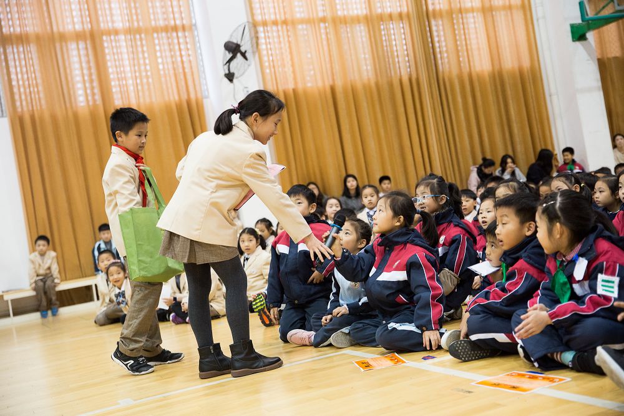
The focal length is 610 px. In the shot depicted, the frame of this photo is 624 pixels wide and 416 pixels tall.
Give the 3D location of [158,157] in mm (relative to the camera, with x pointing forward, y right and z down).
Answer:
(7578, -1898, -628)

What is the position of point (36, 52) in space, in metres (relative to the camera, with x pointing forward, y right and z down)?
(7.23, -3.24, -1.83)

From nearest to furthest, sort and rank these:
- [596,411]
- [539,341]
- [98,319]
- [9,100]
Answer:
[596,411] → [539,341] → [98,319] → [9,100]

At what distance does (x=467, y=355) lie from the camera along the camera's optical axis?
2.29 metres

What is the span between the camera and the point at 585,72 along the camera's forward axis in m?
8.34

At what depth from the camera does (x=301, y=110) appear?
8062 mm

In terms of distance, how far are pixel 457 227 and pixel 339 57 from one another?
539 cm

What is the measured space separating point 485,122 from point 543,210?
7.20m

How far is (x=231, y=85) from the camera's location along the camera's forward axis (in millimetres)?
7523

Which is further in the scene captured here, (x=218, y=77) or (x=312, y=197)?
(x=218, y=77)

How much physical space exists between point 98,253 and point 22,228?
95cm

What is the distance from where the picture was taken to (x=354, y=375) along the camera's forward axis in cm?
233

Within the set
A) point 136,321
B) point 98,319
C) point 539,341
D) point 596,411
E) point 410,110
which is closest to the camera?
point 596,411

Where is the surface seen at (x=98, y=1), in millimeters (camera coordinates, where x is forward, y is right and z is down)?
(7434, -2580, -2497)

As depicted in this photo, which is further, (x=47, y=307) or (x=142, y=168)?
(x=47, y=307)

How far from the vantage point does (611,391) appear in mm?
1689

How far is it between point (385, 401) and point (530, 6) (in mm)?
8384

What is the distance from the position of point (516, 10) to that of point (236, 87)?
173 inches

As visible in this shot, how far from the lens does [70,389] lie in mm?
2938

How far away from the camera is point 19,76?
282 inches

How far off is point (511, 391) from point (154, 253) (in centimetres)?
176

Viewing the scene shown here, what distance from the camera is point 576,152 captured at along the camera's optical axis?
8.59 metres

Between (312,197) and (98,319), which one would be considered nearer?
(312,197)
